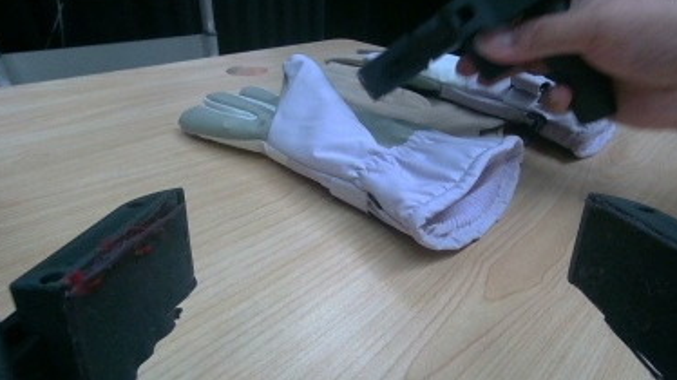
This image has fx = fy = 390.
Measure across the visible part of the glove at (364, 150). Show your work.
True size ~ 22.4 cm
Opposite edges: (217, 94), (506, 205)
Size in pixels = sqrt((506 - 217)**2 + (205 - 94)**2) = 310 px
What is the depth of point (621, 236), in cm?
7.4
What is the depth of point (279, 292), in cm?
17.6
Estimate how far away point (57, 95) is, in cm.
37.9
